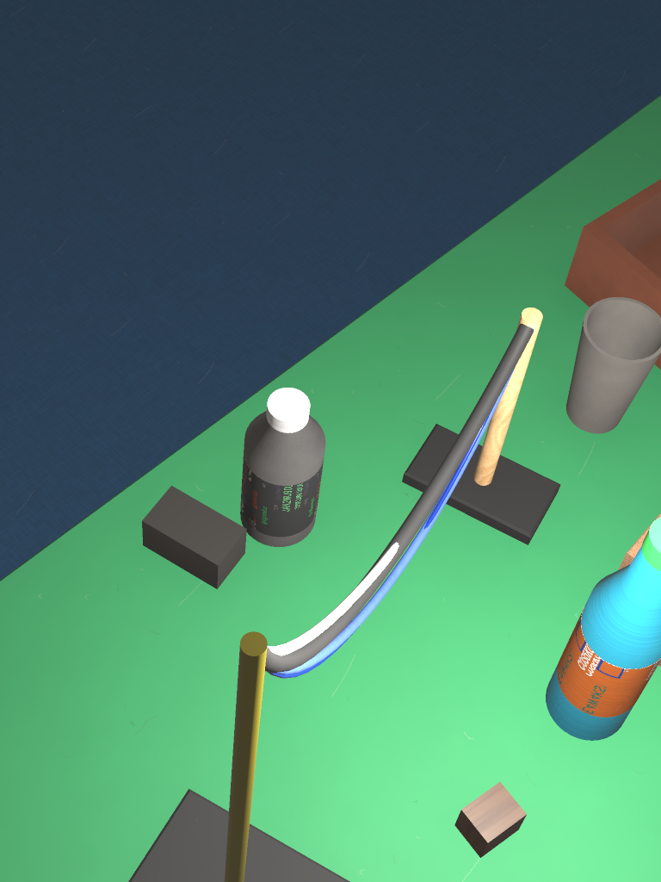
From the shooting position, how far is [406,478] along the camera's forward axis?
1.137 meters

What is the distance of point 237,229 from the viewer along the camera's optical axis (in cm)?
212.0

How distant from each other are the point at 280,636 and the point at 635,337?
1.223 feet

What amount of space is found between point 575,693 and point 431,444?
25.0 cm

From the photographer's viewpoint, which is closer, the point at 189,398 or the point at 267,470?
the point at 267,470

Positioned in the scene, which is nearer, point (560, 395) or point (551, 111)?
point (560, 395)

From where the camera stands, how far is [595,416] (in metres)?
1.167

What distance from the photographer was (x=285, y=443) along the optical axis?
1010 mm

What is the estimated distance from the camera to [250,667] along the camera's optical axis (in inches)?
25.69

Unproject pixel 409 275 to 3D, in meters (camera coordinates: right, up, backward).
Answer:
(0.114, 0.241, -2.096)

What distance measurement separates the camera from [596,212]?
1337mm

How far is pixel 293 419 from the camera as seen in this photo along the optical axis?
994mm

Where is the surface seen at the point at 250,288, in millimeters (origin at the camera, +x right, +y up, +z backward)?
(-115, 218, -2057)

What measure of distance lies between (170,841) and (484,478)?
369 mm

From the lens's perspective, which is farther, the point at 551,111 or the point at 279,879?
the point at 551,111

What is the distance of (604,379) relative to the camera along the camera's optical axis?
1.122 meters

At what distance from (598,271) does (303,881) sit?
0.577 meters
